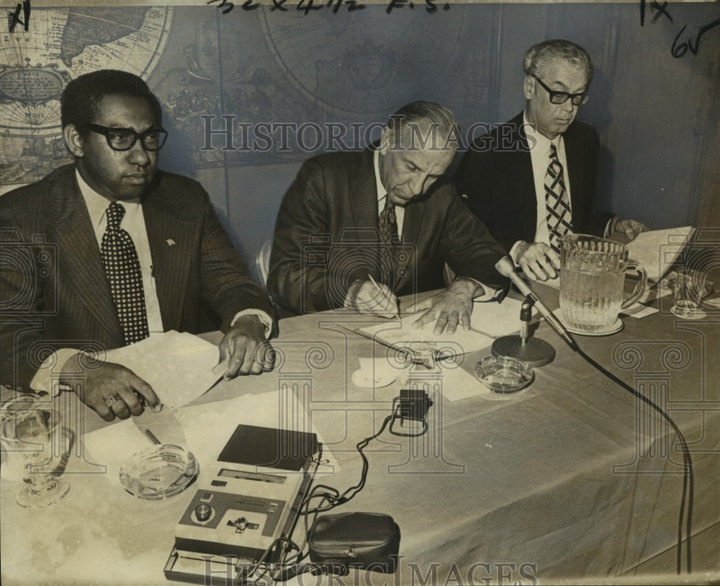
The z-distance from the camera to the white paper document at 204,429 is 1.77 m.
distance from the white paper document at 204,429 to the point at 36,236 is roughly 0.45 m
The range from the camera to the black eyeglasses at 131,138 is 1.79 m.
From the lens, the point at 36,236 is about 1.80 m away.
Seen from the camera, the microphone lies at a depth of 1.96 m.
The real-world distance between the microphone at 531,295 and the black eyeglasses at 131,138 is approximately 0.80 m.
